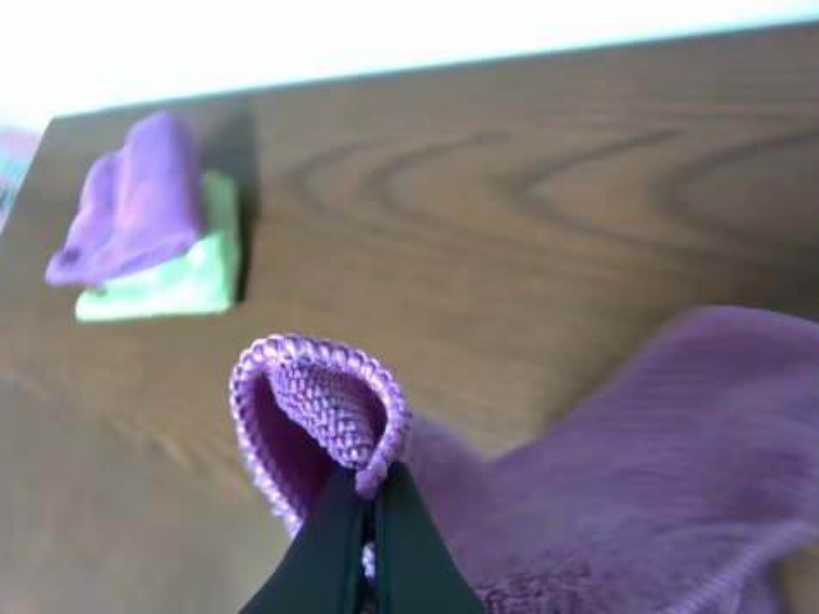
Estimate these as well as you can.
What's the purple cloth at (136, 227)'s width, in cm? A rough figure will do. About 17 centimetres across.
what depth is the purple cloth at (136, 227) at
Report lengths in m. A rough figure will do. Maybe 0.47 metres.
